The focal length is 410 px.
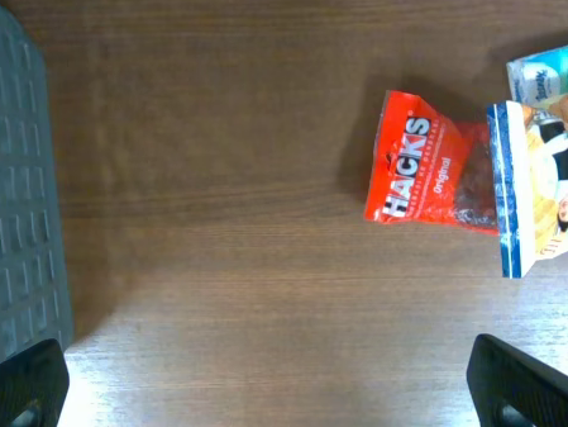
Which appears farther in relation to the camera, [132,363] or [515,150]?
[132,363]

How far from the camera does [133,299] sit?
406mm

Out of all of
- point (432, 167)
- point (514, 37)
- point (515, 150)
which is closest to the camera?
point (515, 150)

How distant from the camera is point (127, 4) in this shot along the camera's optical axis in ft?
1.24

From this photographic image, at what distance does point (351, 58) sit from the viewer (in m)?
0.38

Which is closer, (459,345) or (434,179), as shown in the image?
(434,179)

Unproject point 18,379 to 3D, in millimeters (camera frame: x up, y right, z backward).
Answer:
(-32, -51, -76)

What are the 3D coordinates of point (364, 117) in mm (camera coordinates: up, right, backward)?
(90, 75, -386)

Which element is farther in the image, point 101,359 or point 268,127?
point 101,359

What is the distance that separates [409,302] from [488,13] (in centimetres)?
27.6

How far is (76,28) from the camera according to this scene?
1.248 ft

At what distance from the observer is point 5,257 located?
0.952ft

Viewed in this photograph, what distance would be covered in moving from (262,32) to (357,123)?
4.80 inches

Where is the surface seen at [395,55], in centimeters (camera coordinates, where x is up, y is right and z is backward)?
(14.5, 10.2, -38.1)

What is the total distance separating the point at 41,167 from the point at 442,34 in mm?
383

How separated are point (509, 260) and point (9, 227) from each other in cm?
38.7

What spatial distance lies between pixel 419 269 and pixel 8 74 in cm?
39.3

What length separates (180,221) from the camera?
39.7 cm

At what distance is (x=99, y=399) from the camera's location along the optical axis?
1.370ft

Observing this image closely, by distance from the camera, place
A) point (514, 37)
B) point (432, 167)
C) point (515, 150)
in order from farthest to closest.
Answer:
point (514, 37) → point (432, 167) → point (515, 150)

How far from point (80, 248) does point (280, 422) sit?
26.8 centimetres

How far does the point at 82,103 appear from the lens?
1.269 ft

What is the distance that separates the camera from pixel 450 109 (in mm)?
384
